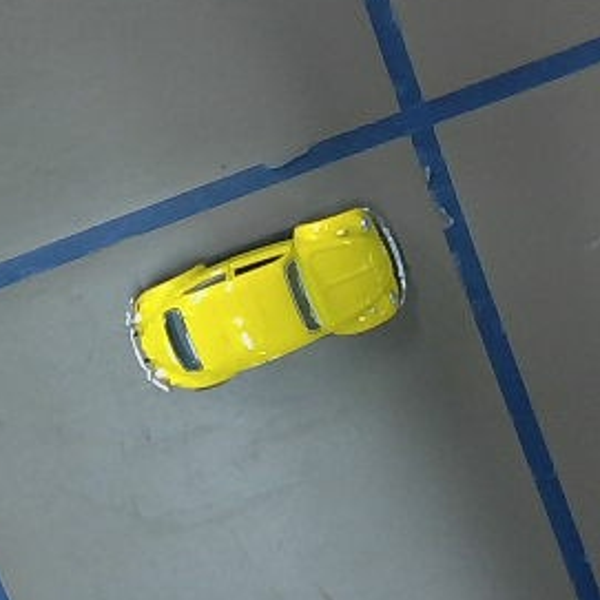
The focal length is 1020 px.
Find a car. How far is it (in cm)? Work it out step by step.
Location: (226, 317)
Opposite edges: (248, 250), (285, 352)
Size in pixels = √((285 - 248)² + (352 - 250)²) = 109 px
True size ≈ 4.2 cm
Distance = focal length · true size / size in pixels = 1020 · 4.2 / 109 = 39.3 cm
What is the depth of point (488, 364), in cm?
40.5
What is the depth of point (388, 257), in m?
0.381
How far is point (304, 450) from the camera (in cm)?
41.3
